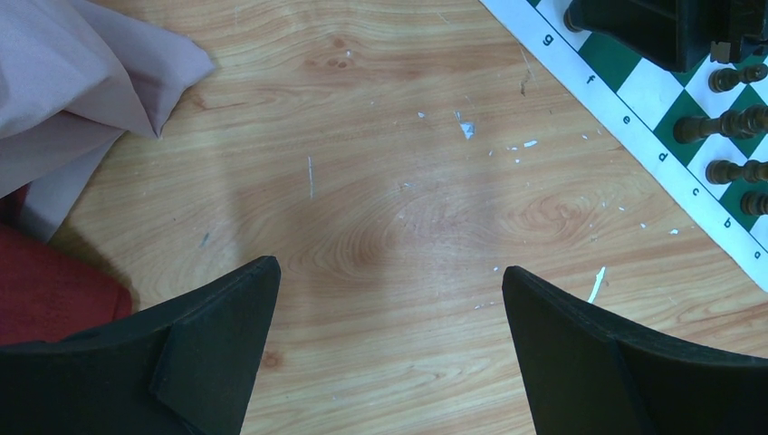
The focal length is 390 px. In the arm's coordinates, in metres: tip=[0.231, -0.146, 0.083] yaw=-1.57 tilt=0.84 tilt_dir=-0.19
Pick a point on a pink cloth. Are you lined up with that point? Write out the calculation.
Pink cloth: pixel (100, 70)
Spot straight below the gripper: (362, 246)
Offset right in the image ≈ -0.096 m
Offset up in the image ≈ 0.067 m
Image right, in the arm's axes = (cos(yaw), sin(yaw)) = (cos(-1.57), sin(-1.57)) = (0.001, -1.000)
Image up, in the arm's axes = (-sin(yaw), cos(yaw)) = (1.000, 0.001)
Move = offset right * image right + offset up * image up = -0.096 * (0.001, -1.000) + 0.067 * (1.000, 0.001) = (0.067, 0.096) m
New position = tip + move = (0.231, -0.146) + (0.067, 0.096) = (0.298, -0.050) m
Length of the move = sqrt(0.067^2 + 0.096^2) = 0.117 m
Lined up (within 0.02 m)? 0.117 >= 0.02, so no
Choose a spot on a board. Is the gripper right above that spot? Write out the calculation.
Board: pixel (638, 97)
Spot straight below the gripper: (362, 246)
Offset right in the image ≈ 0.176 m
Offset up in the image ≈ 0.095 m
Image right, in the arm's axes = (cos(yaw), sin(yaw)) = (cos(-1.57), sin(-1.57)) = (0.001, -1.000)
Image up, in the arm's axes = (-sin(yaw), cos(yaw)) = (1.000, 0.001)
Move = offset right * image right + offset up * image up = 0.176 * (0.001, -1.000) + 0.095 * (1.000, 0.001) = (0.095, -0.176) m
New position = tip + move = (0.231, -0.146) + (0.095, -0.176) = (0.326, -0.322) m
Length of the move = sqrt(0.095^2 + (-0.176)^2) = 0.200 m
Lined up (within 0.02 m)? 0.200 >= 0.02, so no
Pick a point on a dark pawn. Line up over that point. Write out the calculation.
Dark pawn: pixel (726, 77)
Spot straight below the gripper: (362, 246)
Offset right in the image ≈ 0.233 m
Offset up in the image ≈ 0.109 m
Image right, in the arm's axes = (cos(yaw), sin(yaw)) = (cos(-1.57), sin(-1.57)) = (0.001, -1.000)
Image up, in the arm's axes = (-sin(yaw), cos(yaw)) = (1.000, 0.001)
Move = offset right * image right + offset up * image up = 0.233 * (0.001, -1.000) + 0.109 * (1.000, 0.001) = (0.109, -0.233) m
New position = tip + move = (0.231, -0.146) + (0.109, -0.233) = (0.340, -0.379) m
Length of the move = sqrt(0.109^2 + (-0.233)^2) = 0.257 m
Lined up already (within 0.02 m)? 0.257 >= 0.02, so no
